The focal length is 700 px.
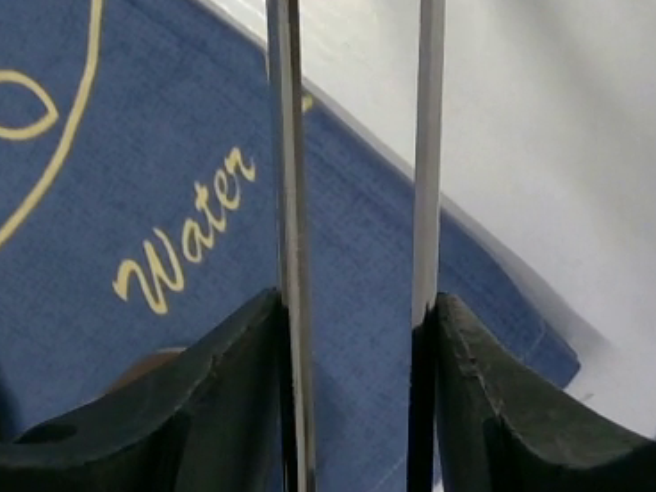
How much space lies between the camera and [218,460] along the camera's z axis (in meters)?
0.094

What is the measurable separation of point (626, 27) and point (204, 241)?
175mm

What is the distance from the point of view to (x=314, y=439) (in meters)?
0.294

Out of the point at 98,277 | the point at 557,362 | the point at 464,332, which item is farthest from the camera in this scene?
the point at 98,277

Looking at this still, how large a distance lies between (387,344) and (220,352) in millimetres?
175

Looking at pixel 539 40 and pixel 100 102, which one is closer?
pixel 539 40

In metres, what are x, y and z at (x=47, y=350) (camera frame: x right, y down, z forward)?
(-0.122, 0.045, 0.316)

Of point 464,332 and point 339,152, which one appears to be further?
point 339,152

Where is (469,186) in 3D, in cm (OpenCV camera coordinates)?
(5.2, -2.2, 25.4)

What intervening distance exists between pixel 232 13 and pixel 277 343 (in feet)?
0.520

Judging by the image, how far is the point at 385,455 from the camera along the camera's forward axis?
11.50 inches

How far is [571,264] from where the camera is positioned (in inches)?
10.07

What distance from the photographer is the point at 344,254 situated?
0.269 m

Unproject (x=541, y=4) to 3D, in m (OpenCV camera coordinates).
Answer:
(0.072, -0.081, 0.228)

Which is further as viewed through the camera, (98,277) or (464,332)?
(98,277)

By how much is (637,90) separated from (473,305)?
9.6 cm

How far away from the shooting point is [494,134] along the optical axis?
24.6cm

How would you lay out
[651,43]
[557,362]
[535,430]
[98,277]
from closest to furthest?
[535,430] → [651,43] → [557,362] → [98,277]

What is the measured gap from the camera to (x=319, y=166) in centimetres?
25.8

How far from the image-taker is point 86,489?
0.181 feet

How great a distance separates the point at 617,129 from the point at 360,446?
16.2 cm

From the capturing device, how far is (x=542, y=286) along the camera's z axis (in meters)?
0.259

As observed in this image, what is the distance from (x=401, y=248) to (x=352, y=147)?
0.139ft
